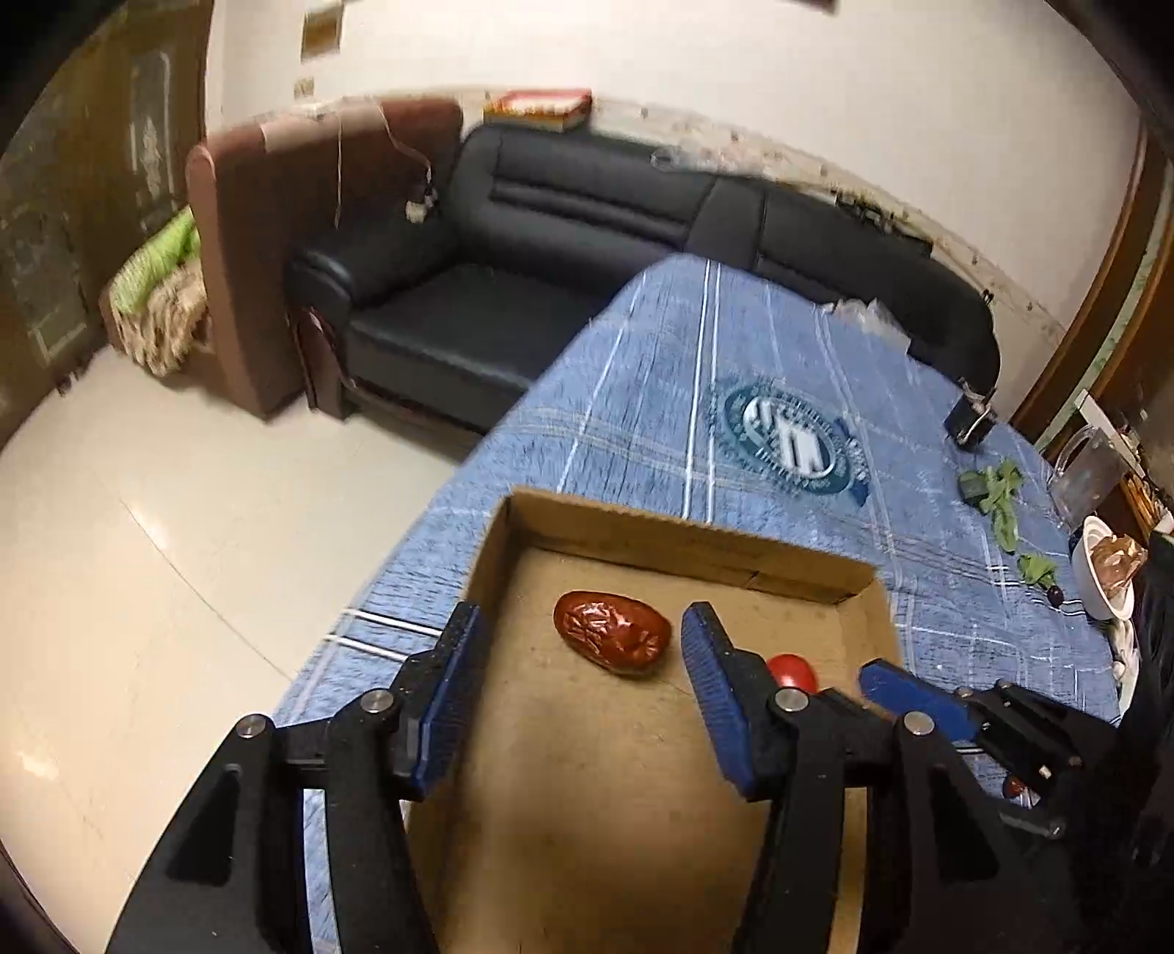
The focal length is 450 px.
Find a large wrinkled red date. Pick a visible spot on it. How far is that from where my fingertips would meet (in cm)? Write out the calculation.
Where the fingertips would meet: pixel (584, 611), depth ≈ 13.1 cm
Large wrinkled red date: pixel (621, 634), depth ≈ 16.6 cm
Ahead = object depth - fingertip depth = 16.6 - 13.1 = 3.5 cm
Right of the fingertips ≈ 1.4 cm
Down from the fingertips ≈ 1.9 cm
Straight-line distance = √(ahead² + right² + down²) = √(3.5² + 1.4² + 1.9²) = 4.2 cm
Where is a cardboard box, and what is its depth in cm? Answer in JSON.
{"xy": [588, 823], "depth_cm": 13.7}
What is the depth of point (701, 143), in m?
1.058
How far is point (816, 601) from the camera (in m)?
0.222
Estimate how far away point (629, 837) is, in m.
0.136
